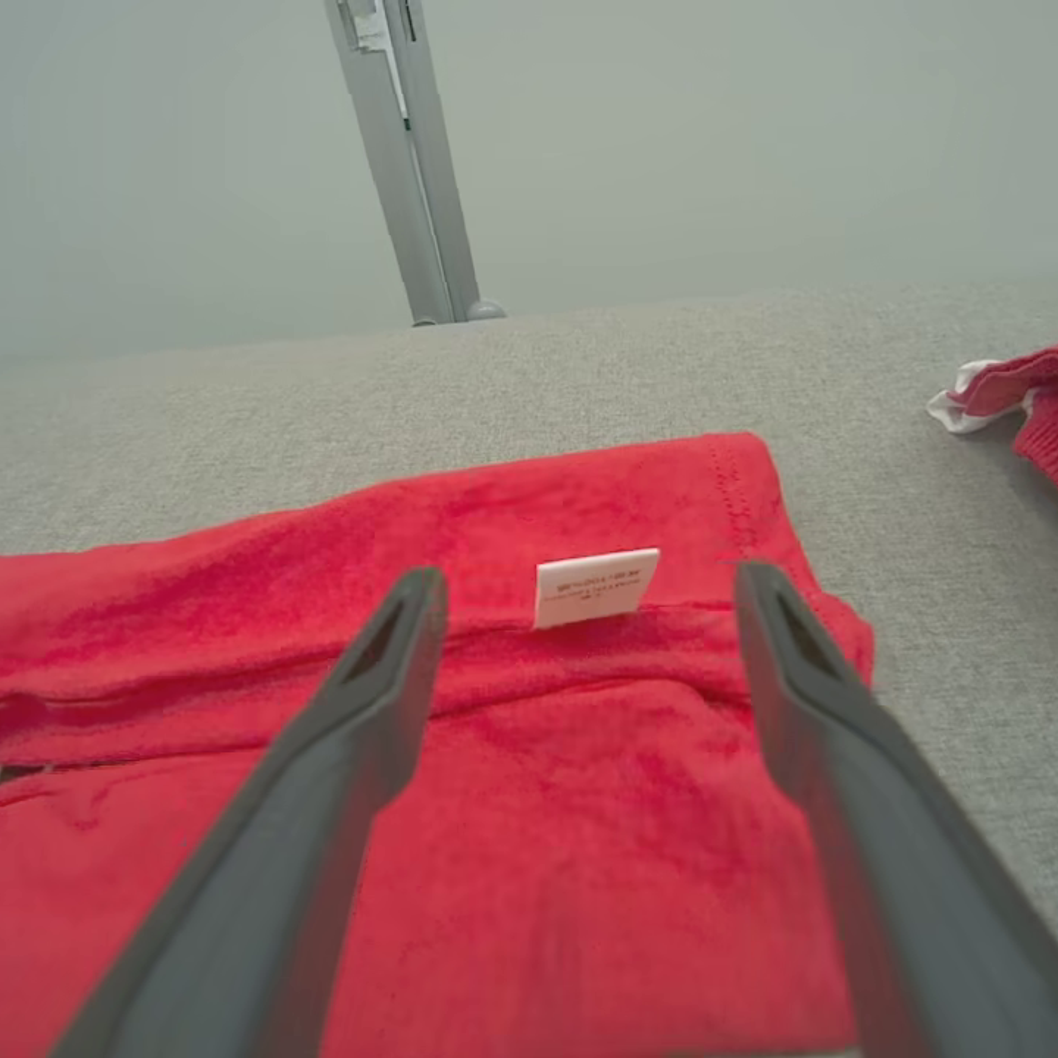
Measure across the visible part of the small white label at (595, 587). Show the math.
True span ≈ 3.0 cm
Endpoints: (535, 597), (652, 578)
Apparent span = √((652 - 535)² + (597 - 578)²) = 119 px
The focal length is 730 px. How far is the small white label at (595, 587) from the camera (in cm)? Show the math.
Distance = focal length · true span / apparent span = 730 · 3.0 / 119 = 18.4 cm
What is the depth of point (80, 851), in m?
0.169
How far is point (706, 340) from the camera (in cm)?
35.0
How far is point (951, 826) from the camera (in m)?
0.065
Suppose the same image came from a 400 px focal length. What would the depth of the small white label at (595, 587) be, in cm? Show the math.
Distance = focal length · true span / apparent span = 400 · 3.0 / 119 = 10.1 cm
